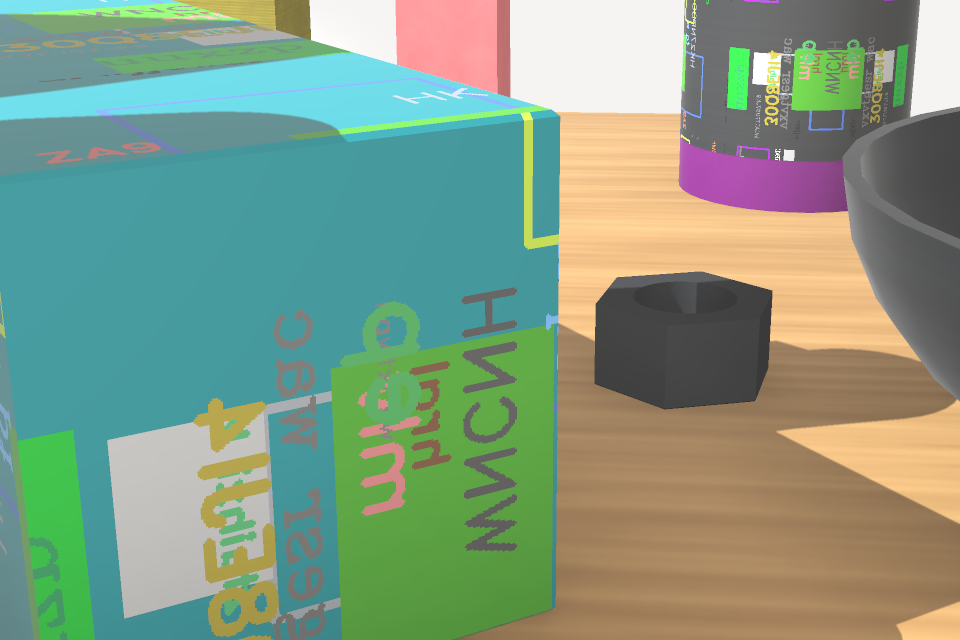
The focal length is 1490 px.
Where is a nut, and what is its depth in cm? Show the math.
Location: (682, 343)
Opposite edges: (595, 338), (769, 341)
Apparent size = sqrt((769 - 595)**2 + (341 - 338)**2) = 174 px
Real size ~ 3.4 cm
Distance = focal length * real size / apparent size = 1490 * 3.4 / 174 = 29.1 cm
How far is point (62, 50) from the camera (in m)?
0.241
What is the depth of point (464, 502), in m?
0.199
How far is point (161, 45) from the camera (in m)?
0.246
